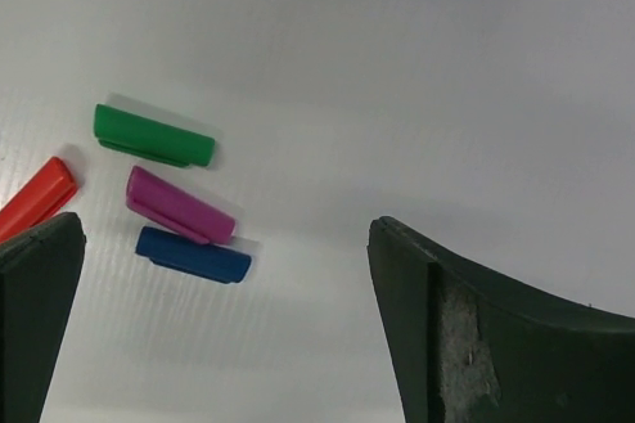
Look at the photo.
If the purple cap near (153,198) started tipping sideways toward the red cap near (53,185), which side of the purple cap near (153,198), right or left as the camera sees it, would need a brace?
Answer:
Left.
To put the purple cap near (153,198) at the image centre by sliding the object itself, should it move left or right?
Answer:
Right.
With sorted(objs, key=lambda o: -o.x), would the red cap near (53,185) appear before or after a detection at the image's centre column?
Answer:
After.
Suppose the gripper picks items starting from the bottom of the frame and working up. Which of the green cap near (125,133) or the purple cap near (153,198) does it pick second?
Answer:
The green cap.
